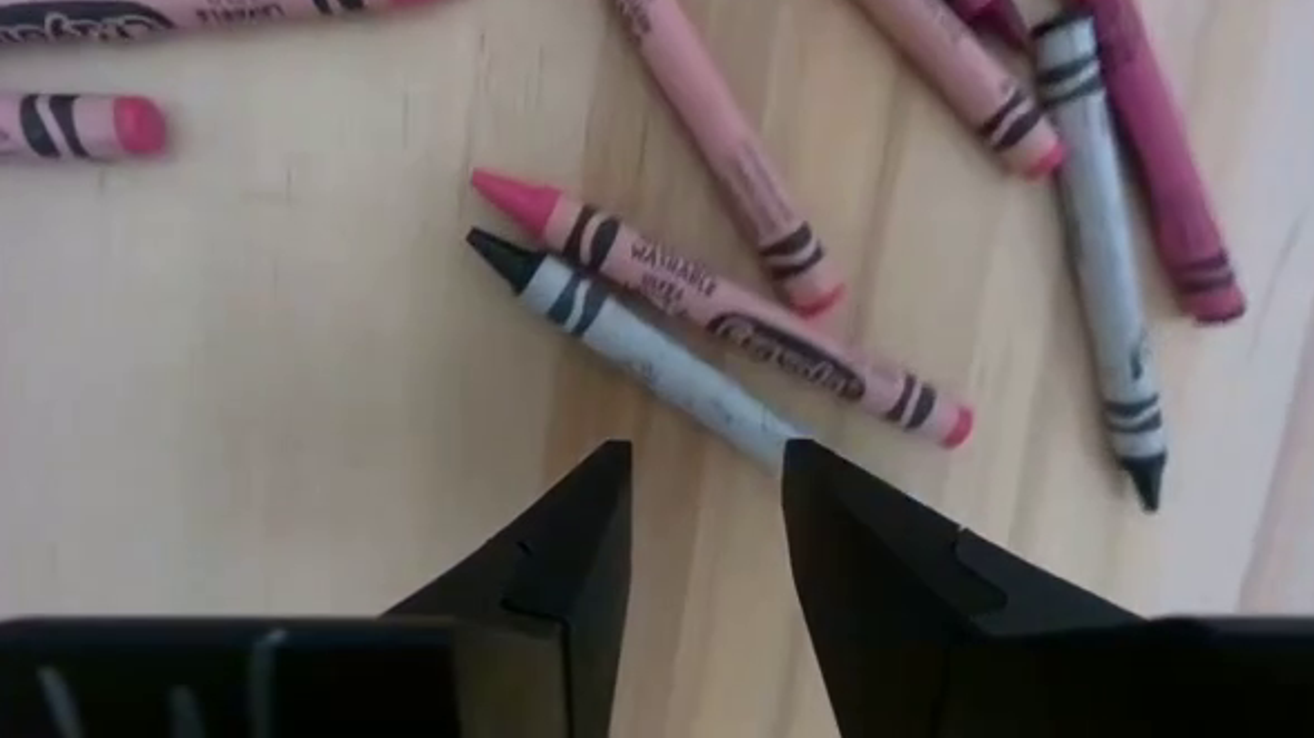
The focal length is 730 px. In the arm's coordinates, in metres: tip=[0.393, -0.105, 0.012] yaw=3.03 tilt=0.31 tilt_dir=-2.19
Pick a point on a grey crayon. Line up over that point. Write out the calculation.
Grey crayon: at (641, 348)
Going straight down, the gripper lands at: (700, 442)
Error right in the image ≈ -0.011 m
Error up in the image ≈ 0.017 m
Image right, in the arm's axes = (cos(yaw), sin(yaw)) = (cos(3.03), sin(3.03)) = (-0.994, 0.111)
Image up, in the arm's axes = (-sin(yaw), cos(yaw)) = (-0.111, -0.994)
Move = error right × image right + error up × image up = -0.011 × (-0.994, 0.111) + 0.017 × (-0.111, -0.994) = (0.009, -0.018) m
New position = tip + move = (0.393, -0.105) + (0.009, -0.018) = (0.402, -0.123) m
Length of the move = √(0.009² + (-0.018)²) = 0.02012 m
Lined up before moving (within 0.02 m)? 0.02012 ≥ 0.02, so no
